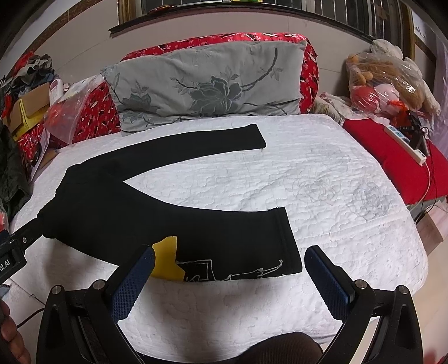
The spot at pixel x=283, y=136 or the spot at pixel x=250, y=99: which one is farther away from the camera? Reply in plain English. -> Of the spot at pixel x=283, y=136 and the spot at pixel x=250, y=99, the one with the larger depth is the spot at pixel x=250, y=99.
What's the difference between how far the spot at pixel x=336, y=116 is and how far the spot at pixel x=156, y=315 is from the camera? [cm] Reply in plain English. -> Relative to the camera, the spot at pixel x=336, y=116 is deeper than the spot at pixel x=156, y=315 by 50.7 centimetres.
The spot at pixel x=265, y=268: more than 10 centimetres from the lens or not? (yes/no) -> Yes.
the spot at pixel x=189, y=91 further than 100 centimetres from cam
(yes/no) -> No.
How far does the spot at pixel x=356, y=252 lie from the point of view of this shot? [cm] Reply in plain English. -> The camera is separated from the spot at pixel x=356, y=252 by 19.7 centimetres.
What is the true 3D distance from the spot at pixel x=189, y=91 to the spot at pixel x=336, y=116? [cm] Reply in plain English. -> As the crow flies, the spot at pixel x=189, y=91 to the spot at pixel x=336, y=116 is 64.6 centimetres.
